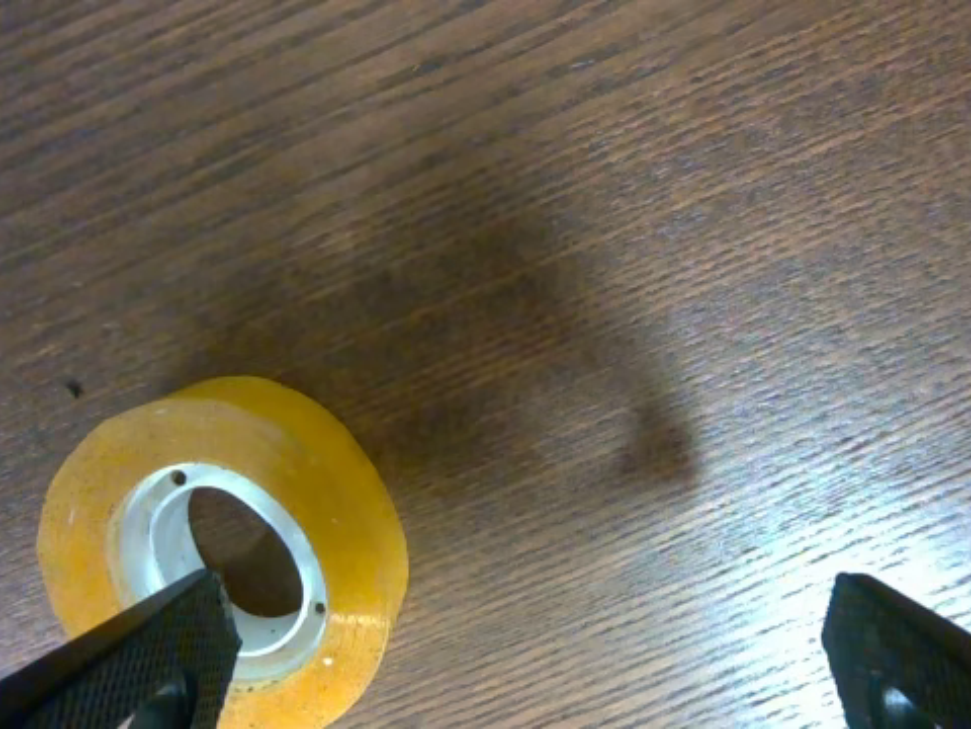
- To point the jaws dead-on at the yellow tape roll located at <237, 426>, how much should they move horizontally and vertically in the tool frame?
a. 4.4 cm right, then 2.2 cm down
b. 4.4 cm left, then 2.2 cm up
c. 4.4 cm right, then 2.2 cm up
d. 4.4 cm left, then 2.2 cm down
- b. 4.4 cm left, then 2.2 cm up
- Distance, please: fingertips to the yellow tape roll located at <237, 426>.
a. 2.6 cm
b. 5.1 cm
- b. 5.1 cm
